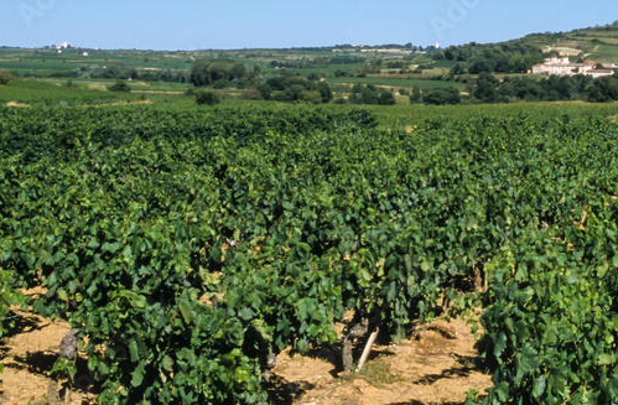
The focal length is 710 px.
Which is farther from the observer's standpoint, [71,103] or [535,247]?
[71,103]

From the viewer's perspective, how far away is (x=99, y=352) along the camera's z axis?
747 centimetres

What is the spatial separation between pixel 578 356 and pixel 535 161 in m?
11.9

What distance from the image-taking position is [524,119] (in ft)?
125

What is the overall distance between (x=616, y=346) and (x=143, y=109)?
3794cm

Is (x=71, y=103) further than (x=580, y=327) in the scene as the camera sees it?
Yes

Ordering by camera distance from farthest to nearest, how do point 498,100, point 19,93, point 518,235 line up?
point 498,100, point 19,93, point 518,235

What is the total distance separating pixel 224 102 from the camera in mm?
62174

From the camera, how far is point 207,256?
996cm

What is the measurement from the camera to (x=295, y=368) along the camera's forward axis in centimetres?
1009

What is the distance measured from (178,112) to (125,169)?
2319 cm

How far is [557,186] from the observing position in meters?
13.7

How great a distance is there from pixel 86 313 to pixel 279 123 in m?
30.9

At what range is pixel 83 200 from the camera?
1025 cm

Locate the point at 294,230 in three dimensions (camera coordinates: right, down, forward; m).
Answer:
(-0.17, 0.37, 9.73)

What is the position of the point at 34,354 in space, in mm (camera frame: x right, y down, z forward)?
(-3694, 2059, 10637)

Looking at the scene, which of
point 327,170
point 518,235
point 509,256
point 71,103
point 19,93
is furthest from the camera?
point 19,93

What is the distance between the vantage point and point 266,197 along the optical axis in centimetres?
1294

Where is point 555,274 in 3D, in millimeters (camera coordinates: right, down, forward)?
(2367, 697, 6666)

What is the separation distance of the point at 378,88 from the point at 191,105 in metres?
28.3

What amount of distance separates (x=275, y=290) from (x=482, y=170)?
928cm

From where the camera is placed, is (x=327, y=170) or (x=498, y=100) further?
(x=498, y=100)

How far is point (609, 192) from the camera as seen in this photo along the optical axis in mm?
15000
